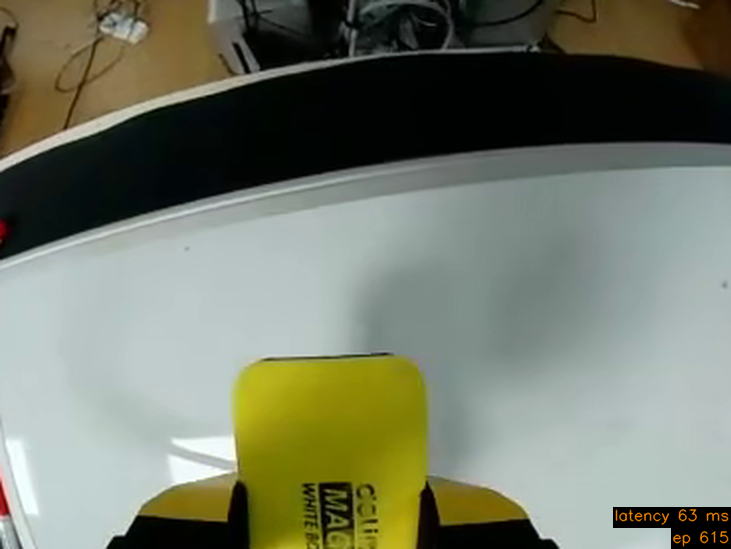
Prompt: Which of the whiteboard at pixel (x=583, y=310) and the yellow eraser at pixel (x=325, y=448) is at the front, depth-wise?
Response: The yellow eraser, it seems.

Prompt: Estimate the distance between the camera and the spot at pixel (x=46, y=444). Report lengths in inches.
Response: I'd estimate 7.2 inches.

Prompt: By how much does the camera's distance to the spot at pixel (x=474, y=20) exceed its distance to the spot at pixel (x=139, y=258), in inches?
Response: That's about 24.9 inches.

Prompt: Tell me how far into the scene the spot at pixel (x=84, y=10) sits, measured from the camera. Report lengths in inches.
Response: It's roughly 44.8 inches from the lens.

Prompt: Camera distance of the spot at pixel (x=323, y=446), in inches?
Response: Its depth is about 3.5 inches.

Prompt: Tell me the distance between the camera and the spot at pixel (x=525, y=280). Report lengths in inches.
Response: 7.7 inches from the camera.

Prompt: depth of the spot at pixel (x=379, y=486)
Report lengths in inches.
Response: The camera is 3.5 inches from the spot at pixel (x=379, y=486).

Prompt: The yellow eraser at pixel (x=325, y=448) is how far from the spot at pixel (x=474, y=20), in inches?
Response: Close to 40.0 inches.

